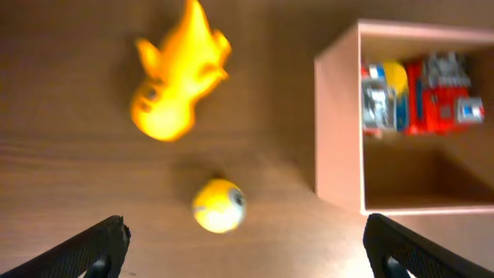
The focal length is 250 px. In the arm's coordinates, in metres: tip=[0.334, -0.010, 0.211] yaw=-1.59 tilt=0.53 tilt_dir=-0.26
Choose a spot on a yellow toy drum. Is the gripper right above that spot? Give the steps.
Yellow toy drum: at (218, 204)
Where the gripper would land: (223, 179)
Gap right in the picture ≈ -0.005 m
Gap up in the picture ≈ -0.023 m
Picture right, in the arm's axes = (cos(yaw), sin(yaw)) = (cos(-1.59), sin(-1.59)) = (-0.019, -1.000)
Picture up, in the arm's axes = (-sin(yaw), cos(yaw)) = (1.000, -0.019)
Move = gap right × picture right + gap up × picture up = -0.005 × (-0.019, -1.000) + (-0.023) × (1.000, -0.019) = (-0.023, 0.005) m
Goal = tip + move = (0.334, -0.010) + (-0.023, 0.005) = (0.311, -0.005) m
Length of the move = √((-0.023)² + 0.005²) = 0.024 m
Lined up (within 0.02 m)? 0.024 ≥ 0.02, so no
